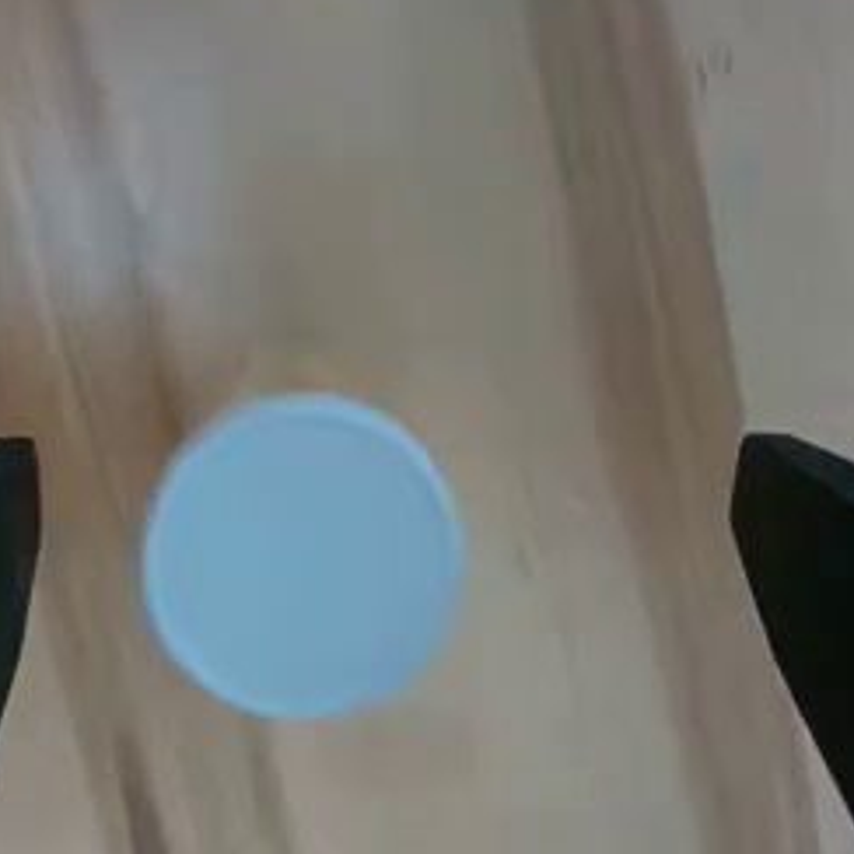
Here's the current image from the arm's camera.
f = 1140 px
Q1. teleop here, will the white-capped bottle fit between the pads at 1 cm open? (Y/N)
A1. N

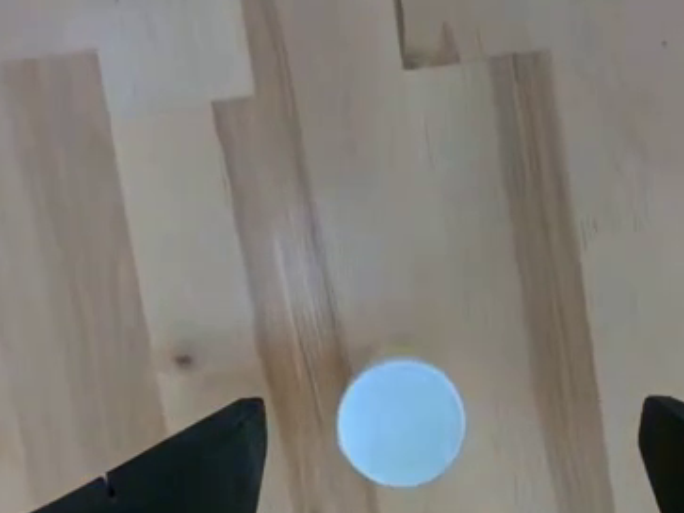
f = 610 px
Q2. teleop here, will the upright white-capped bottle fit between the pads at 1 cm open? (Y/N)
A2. N

